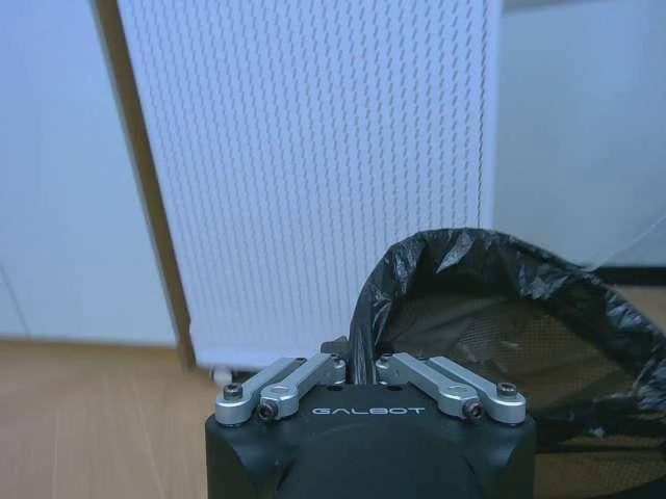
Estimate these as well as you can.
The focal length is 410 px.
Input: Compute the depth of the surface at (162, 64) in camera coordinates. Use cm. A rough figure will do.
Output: About 65 cm.
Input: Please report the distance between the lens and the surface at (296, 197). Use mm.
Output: About 682 mm.
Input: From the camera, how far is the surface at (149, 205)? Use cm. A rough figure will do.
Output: About 77 cm.
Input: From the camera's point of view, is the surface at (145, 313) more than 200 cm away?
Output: No.
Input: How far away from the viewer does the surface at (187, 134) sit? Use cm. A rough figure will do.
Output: About 68 cm.
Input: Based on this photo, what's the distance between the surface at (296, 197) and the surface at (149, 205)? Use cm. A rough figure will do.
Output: About 30 cm.
